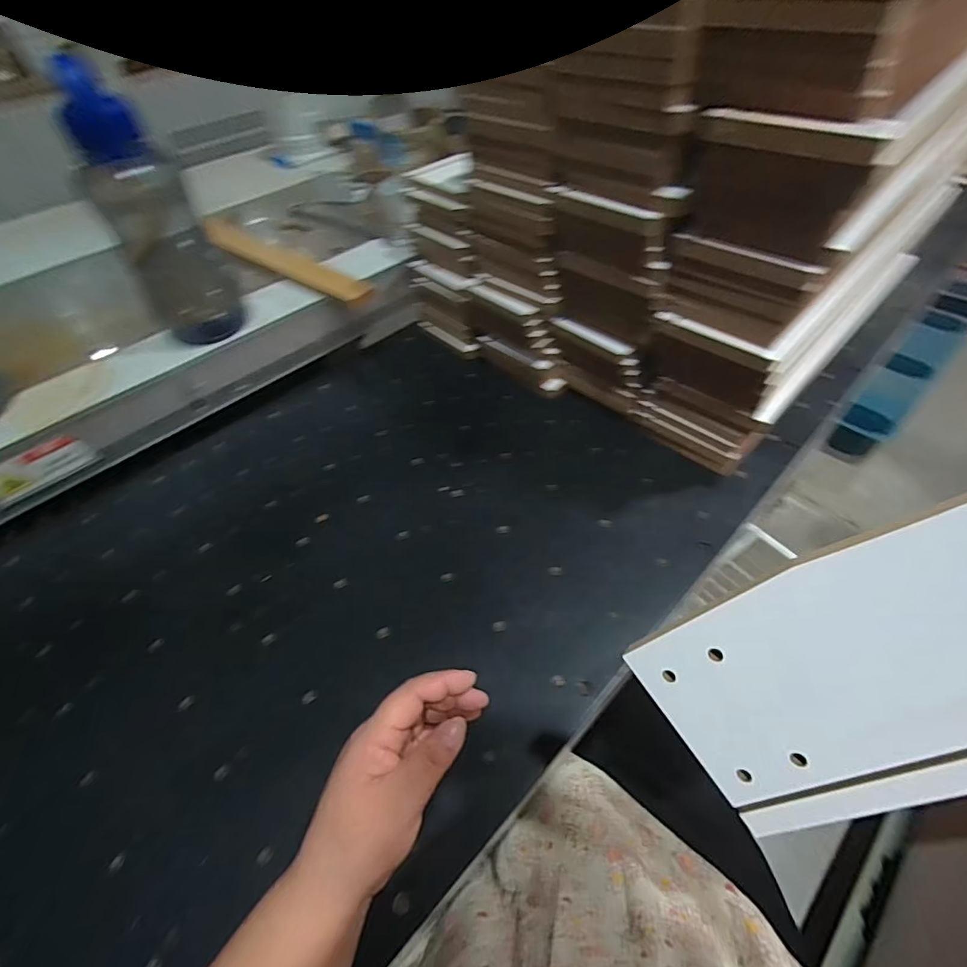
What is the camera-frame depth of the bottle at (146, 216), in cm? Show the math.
Edge pixels: (53, 53), (224, 339)
True size across the view ≈ 38.2 cm
Apparent size = sqrt((224 - 53)^2 + (339 - 53)^2) = 333 px
Focal length ≈ 480 px
Distance from the camera = focal length * true size / apparent size = 480 * 38.2 / 333 = 55.1 cm
